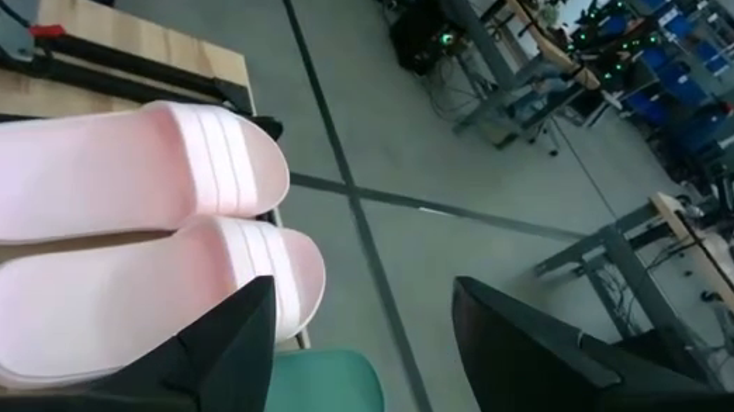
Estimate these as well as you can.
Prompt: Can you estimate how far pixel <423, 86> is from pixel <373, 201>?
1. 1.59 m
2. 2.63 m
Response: 1. 1.59 m

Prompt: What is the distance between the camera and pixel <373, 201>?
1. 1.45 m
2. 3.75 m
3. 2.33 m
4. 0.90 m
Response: 3. 2.33 m

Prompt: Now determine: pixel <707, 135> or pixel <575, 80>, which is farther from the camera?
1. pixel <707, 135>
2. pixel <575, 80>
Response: 1. pixel <707, 135>

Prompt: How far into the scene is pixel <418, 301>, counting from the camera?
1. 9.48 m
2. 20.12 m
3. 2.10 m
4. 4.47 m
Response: 3. 2.10 m

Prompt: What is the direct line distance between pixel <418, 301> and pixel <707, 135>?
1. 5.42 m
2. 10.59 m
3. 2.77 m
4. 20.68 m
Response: 1. 5.42 m

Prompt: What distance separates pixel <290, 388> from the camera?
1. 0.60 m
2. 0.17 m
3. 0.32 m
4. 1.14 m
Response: 3. 0.32 m

